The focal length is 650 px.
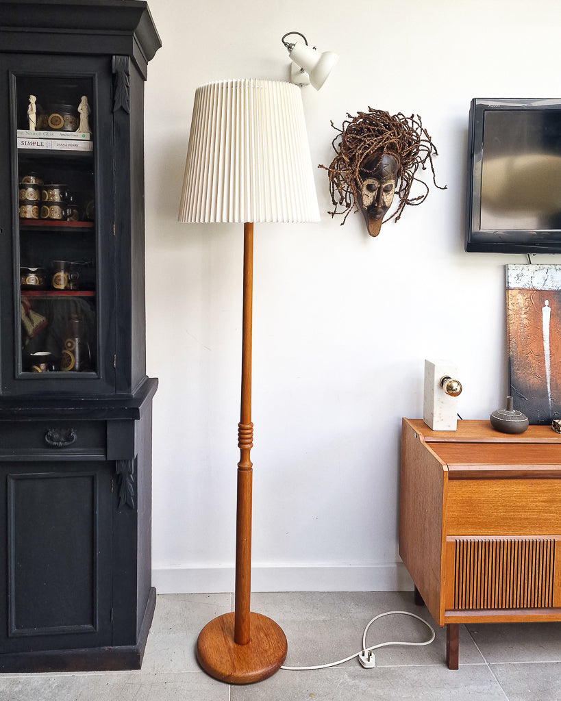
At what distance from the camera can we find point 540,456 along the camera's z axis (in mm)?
2061

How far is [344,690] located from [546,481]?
2.88 feet

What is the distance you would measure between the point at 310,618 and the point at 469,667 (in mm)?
551

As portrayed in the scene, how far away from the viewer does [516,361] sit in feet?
7.89

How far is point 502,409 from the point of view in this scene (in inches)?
94.7

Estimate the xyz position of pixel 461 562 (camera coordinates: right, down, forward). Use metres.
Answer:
(0.55, 0.65, 1.98)

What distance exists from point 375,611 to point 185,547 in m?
0.74

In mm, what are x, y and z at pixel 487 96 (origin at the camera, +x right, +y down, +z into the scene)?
(742, -913, 2330)

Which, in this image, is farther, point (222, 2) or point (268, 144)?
point (222, 2)

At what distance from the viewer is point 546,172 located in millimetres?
2277

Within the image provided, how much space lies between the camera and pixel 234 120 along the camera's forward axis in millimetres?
1781

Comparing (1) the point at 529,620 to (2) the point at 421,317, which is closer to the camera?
(1) the point at 529,620

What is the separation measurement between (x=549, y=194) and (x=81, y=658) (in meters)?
2.19

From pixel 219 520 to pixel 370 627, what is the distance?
0.66 m

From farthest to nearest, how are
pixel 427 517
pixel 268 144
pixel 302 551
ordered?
pixel 302 551 > pixel 427 517 > pixel 268 144

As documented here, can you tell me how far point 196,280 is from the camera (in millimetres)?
2354

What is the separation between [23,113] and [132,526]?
1.27 meters

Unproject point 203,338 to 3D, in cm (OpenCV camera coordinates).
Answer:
(-28, -4, 238)

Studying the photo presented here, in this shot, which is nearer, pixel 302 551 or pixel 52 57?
pixel 52 57

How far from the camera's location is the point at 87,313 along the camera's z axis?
1949 millimetres

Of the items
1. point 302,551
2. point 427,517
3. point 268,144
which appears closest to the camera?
point 268,144

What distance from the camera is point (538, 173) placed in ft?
7.47

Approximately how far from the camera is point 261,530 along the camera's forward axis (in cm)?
247
